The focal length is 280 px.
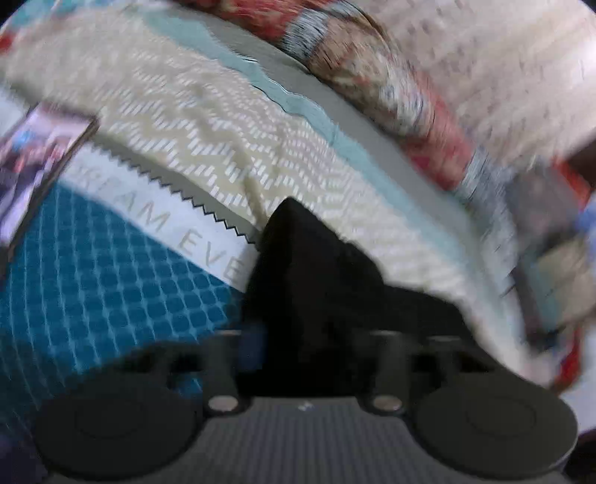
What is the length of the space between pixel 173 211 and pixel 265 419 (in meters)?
0.150

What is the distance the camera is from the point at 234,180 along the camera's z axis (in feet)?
0.701

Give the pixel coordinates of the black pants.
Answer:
(317, 268)

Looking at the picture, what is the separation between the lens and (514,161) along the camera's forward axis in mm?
1156

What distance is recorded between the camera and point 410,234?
0.437 meters

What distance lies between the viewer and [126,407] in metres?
0.051

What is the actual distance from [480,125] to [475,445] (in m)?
1.562

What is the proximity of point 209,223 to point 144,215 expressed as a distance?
46 millimetres

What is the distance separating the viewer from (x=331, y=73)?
0.506 metres

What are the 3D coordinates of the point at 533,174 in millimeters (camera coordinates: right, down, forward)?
(1251, -449, 1080)

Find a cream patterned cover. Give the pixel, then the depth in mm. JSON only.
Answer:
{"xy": [205, 123], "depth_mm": 214}

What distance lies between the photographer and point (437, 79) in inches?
39.26

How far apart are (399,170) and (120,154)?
0.550 m

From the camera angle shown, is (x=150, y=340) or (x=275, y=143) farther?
(x=275, y=143)

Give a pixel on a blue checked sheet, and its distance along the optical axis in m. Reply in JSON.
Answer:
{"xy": [93, 268], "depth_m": 0.113}

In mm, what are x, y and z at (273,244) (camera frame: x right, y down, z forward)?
(-20, -8, 176)

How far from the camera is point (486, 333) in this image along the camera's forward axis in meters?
0.482

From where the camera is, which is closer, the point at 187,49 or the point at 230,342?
the point at 230,342

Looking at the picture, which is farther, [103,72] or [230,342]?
[103,72]

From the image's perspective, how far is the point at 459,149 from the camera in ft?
2.133
